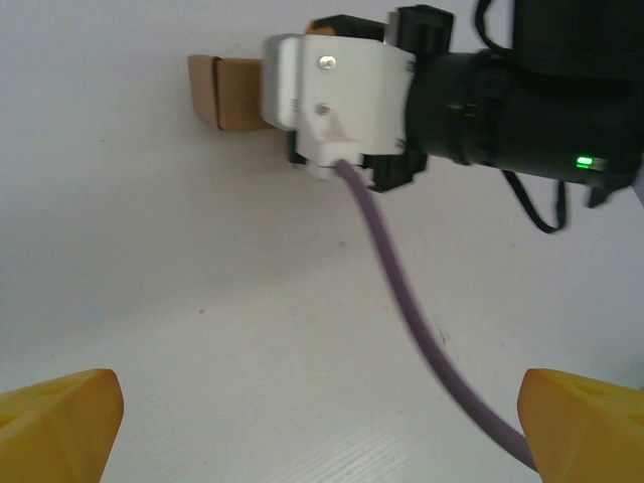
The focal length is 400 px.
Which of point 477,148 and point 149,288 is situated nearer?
point 477,148

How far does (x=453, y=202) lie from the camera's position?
1.339 feet

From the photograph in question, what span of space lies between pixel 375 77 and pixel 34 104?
235mm

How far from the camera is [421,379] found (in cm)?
32.4

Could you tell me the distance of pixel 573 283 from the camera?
449 millimetres

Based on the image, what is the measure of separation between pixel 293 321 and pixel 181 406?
0.094m

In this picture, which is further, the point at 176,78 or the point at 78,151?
the point at 176,78

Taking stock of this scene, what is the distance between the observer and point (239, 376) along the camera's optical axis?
0.874 feet

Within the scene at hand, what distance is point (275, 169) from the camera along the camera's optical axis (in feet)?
1.086

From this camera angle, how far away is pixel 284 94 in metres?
0.181

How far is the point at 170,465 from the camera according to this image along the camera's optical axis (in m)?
0.233

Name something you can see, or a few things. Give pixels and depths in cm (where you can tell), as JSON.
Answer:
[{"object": "green light", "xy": [584, 162], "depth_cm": 15.7}, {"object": "purple cable", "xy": [403, 292]}]

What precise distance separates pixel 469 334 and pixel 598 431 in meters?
0.310

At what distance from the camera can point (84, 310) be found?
24.1cm

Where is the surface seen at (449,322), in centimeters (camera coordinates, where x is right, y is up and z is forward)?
(11.8, -7.3, 35.6)

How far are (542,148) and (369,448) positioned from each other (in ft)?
0.766

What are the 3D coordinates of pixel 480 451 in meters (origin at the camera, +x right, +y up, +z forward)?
(0.135, -0.175, 0.326)

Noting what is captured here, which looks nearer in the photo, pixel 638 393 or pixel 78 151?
pixel 638 393
